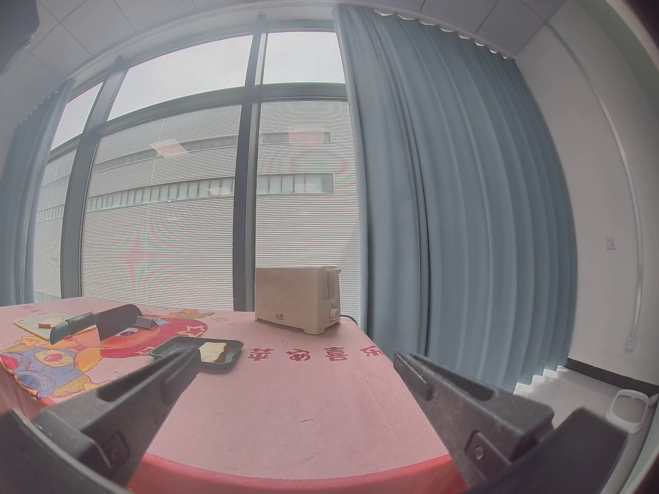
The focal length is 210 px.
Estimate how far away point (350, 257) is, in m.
1.029
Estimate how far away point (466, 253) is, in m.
0.837
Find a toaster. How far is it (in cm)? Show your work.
Location: (297, 298)
Edge pixels: (297, 266), (297, 328)
Apparent size = 328 − 266 = 62 px
Real size ≈ 15.2 cm
Distance from the camera = focal length × real size ÷ apparent size = 210 × 15.2 ÷ 62 = 51.5 cm
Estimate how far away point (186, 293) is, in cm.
105.3
